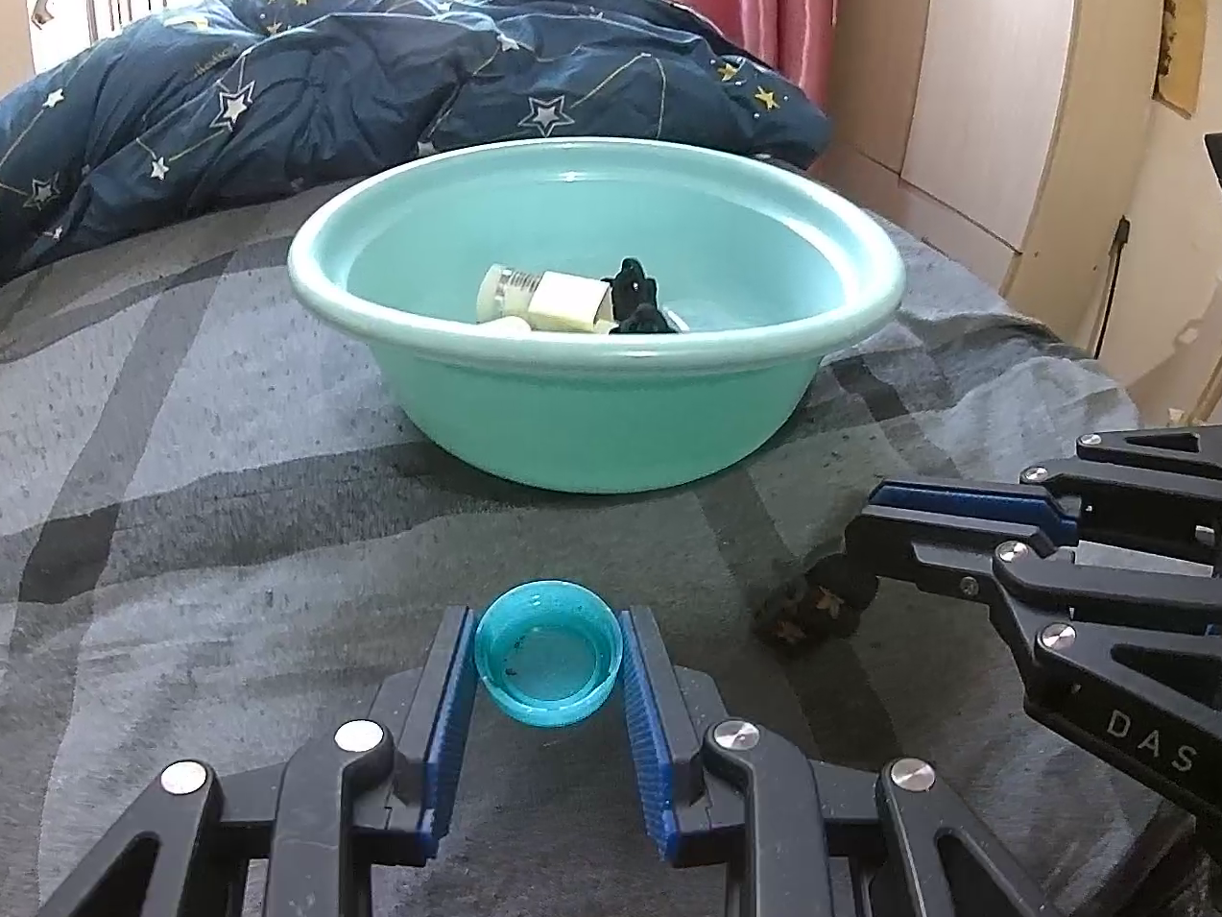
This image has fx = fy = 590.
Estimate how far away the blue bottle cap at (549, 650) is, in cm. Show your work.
True size ≈ 3.1 cm
Edges: (549, 580), (549, 728)
Apparent size = 728 − 580 = 148 px
Distance from the camera = focal length × true size / apparent size = 590 × 3.1 / 148 = 12.4 cm
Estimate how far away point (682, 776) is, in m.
0.074
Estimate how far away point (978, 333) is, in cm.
31.9
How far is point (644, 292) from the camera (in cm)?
31.6
